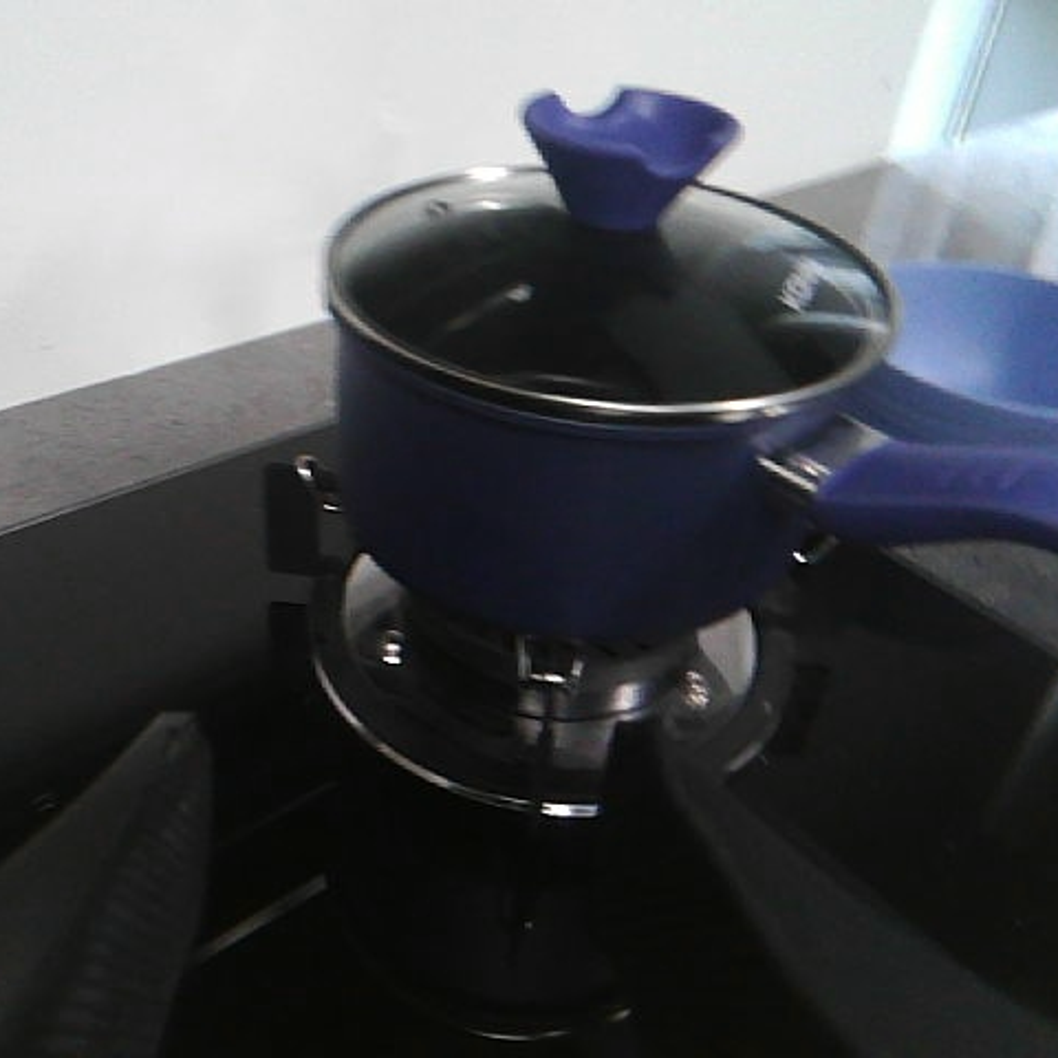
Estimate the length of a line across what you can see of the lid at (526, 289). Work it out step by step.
Physical size ≈ 16.0 cm
Edges: (330, 273), (890, 321)
Size in pixels = √((890 − 330)² + (321 − 273)²) = 562 px
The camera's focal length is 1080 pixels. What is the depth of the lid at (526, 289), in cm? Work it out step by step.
Depth = focal length × physical size ÷ size in pixels = 1080 × 16.0 ÷ 562 = 30.7 cm
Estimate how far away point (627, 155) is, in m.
0.280
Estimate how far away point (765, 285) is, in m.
0.304
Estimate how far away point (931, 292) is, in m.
0.546
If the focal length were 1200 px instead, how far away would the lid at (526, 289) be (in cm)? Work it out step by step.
Depth = focal length × physical size ÷ size in pixels = 1200 × 16.0 ÷ 562 = 34.2 cm
